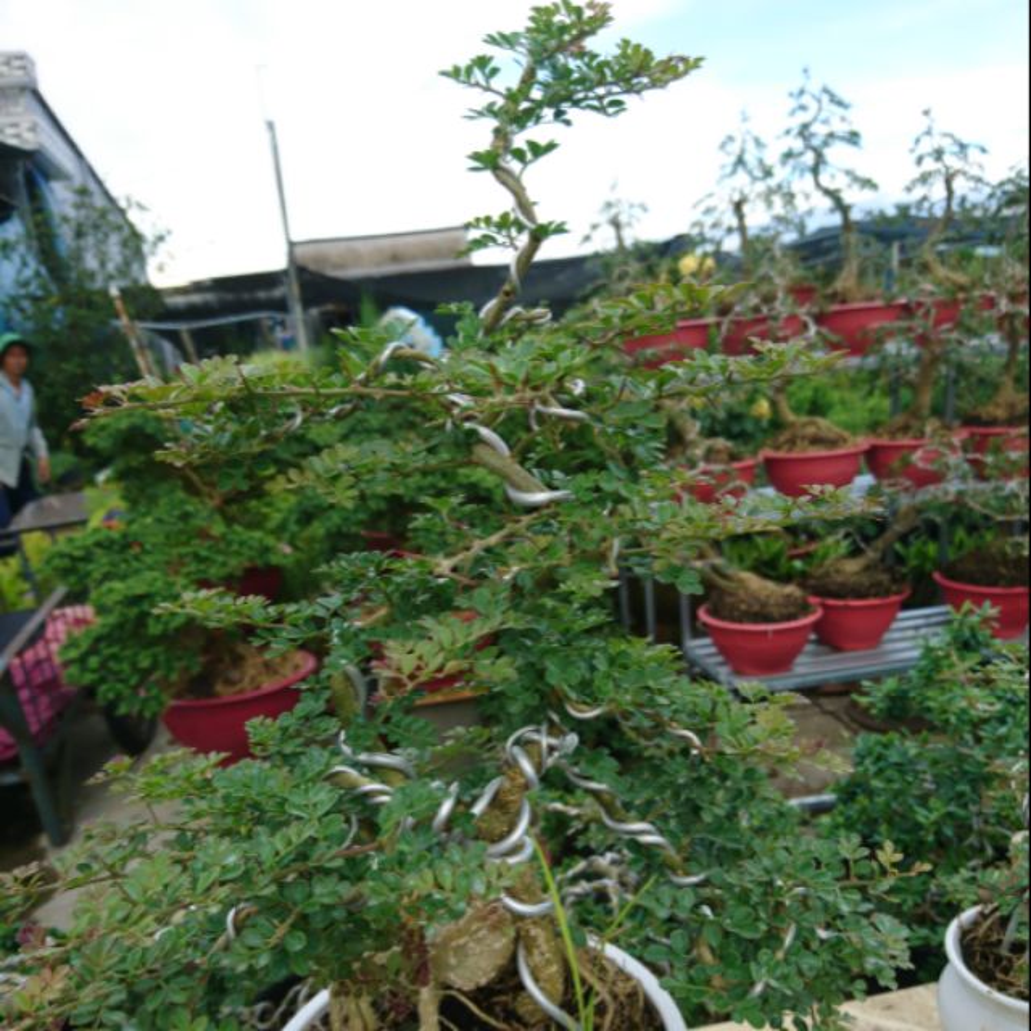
<question>distance camera the red plastic pot near x=234, y=714
A. 2.6 m B. 1.8 m C. 5.7 m D. 3.8 m</question>
<answer>A.</answer>
<question>What size is the red plastic pot near x=234, y=714 along its longest edge?
A. 0.6 m B. 0.3 m</question>
<answer>B.</answer>
<question>Depth reading at the white pot near x=973, y=991?
A. 2.7 m B. 0.4 m C. 0.8 m D. 1.5 m</question>
<answer>D.</answer>
